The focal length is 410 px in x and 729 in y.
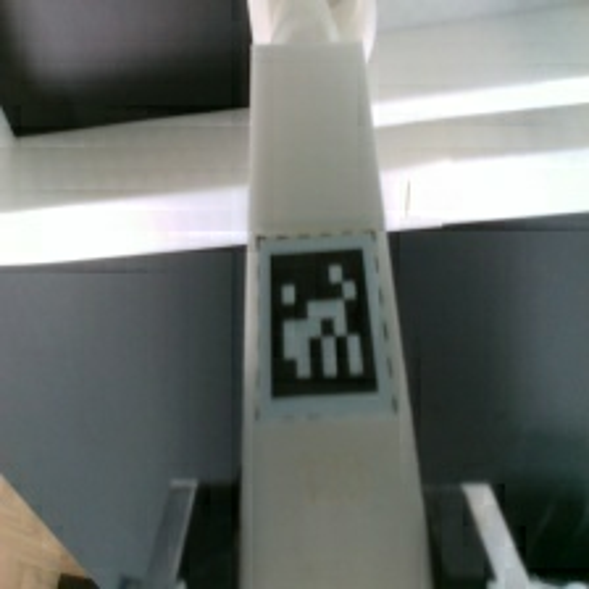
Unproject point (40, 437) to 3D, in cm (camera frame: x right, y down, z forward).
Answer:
(-21.5, 6.9, 34.7)

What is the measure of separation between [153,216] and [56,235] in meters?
0.05

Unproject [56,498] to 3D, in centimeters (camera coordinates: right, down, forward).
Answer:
(-23.4, 11.3, 40.3)

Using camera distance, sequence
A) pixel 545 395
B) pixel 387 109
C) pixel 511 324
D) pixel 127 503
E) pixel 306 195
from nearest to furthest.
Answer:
pixel 306 195, pixel 387 109, pixel 511 324, pixel 545 395, pixel 127 503

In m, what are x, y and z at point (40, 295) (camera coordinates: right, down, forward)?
(-0.162, 0.002, 0.261)

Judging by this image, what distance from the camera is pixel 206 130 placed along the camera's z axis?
0.617 ft

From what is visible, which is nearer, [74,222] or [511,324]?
[74,222]

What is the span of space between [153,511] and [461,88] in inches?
14.28

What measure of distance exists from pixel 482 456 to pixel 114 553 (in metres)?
0.39

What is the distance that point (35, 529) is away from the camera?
2.26 meters

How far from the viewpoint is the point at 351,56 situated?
0.10m

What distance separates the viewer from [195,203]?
177 millimetres

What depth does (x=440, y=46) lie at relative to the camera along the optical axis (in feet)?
0.56

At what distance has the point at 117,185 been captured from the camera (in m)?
0.18

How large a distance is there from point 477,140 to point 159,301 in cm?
18.7

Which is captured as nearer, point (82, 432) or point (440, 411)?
point (440, 411)

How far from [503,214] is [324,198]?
0.399 feet

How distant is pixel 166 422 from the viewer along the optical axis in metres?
0.33

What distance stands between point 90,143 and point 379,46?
13.3cm

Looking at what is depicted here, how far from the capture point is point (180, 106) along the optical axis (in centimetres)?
19.3

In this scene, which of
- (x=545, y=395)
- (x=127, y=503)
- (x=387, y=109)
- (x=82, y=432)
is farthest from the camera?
(x=127, y=503)

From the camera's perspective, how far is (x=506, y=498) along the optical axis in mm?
369
